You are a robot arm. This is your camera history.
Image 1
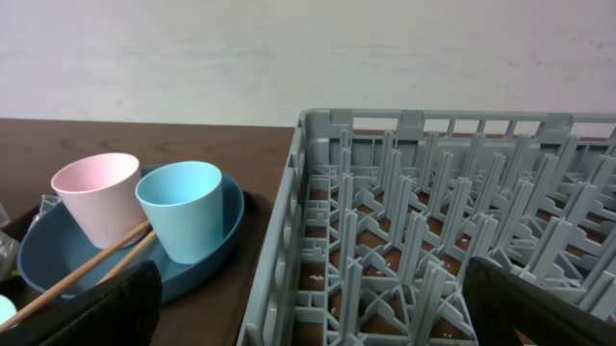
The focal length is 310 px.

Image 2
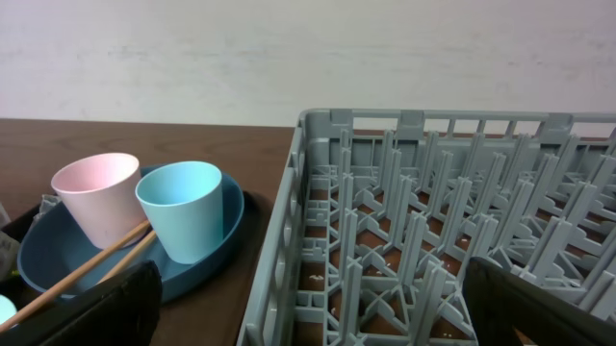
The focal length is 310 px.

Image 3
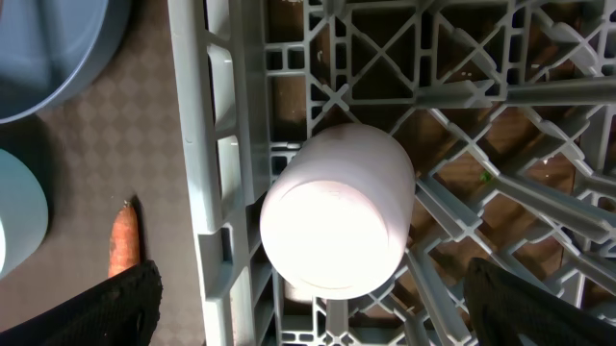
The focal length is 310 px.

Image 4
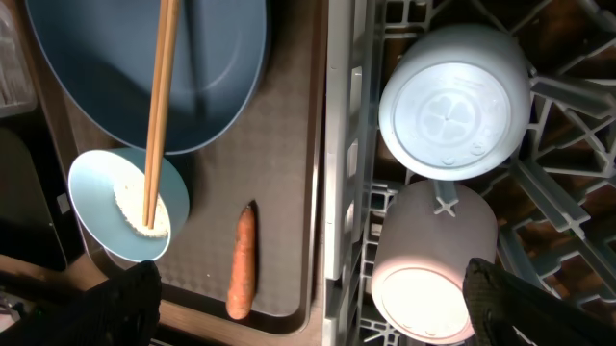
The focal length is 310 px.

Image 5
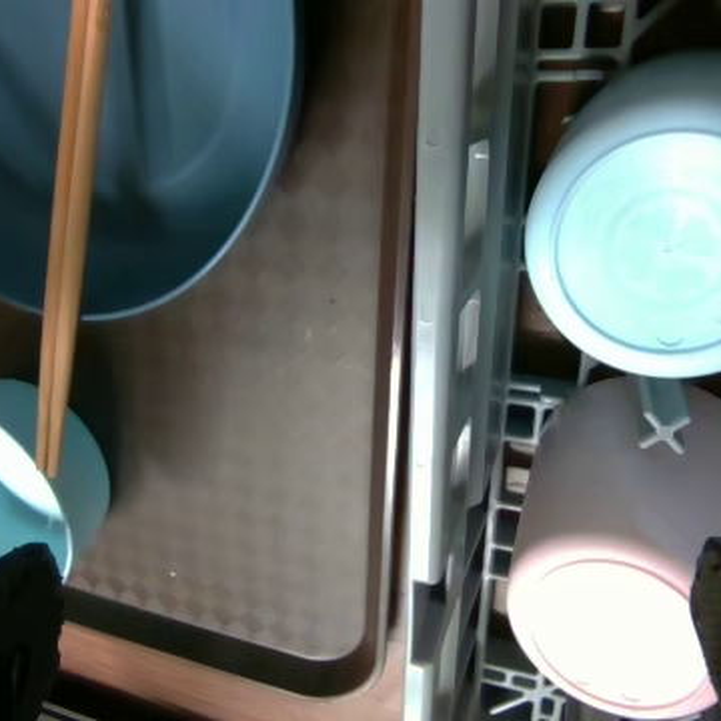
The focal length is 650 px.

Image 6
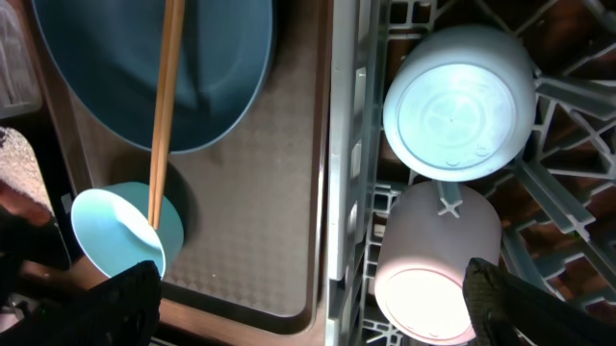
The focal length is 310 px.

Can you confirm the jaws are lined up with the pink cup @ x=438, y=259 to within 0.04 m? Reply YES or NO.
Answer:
NO.
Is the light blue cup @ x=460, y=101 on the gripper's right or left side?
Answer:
Right.
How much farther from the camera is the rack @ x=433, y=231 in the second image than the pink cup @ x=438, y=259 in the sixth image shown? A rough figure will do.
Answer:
0.18 m.
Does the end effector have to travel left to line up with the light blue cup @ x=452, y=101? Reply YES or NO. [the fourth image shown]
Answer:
NO.
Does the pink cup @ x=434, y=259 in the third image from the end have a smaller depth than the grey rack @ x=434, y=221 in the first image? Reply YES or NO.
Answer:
YES.
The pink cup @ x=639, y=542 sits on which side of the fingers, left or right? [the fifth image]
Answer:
Right.
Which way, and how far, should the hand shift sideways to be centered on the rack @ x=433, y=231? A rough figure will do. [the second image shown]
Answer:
Right 0.14 m.
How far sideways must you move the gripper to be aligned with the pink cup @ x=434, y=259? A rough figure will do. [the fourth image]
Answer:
Right 0.06 m.
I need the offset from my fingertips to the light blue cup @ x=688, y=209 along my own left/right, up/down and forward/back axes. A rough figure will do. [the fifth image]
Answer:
Right 0.06 m, up 0.05 m and forward 0.05 m.
